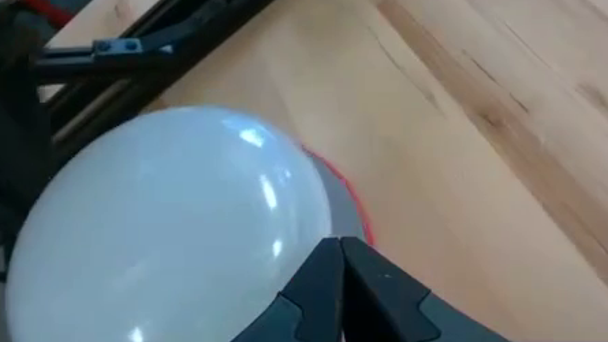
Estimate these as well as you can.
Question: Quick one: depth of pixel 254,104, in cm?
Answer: 34.6 cm

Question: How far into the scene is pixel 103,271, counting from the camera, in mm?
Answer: 115 mm

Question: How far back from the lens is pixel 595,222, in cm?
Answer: 21.7 cm

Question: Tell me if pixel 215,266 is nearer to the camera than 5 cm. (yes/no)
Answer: No

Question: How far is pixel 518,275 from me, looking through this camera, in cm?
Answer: 22.4 cm

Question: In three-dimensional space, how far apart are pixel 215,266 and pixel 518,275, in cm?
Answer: 17.7 cm

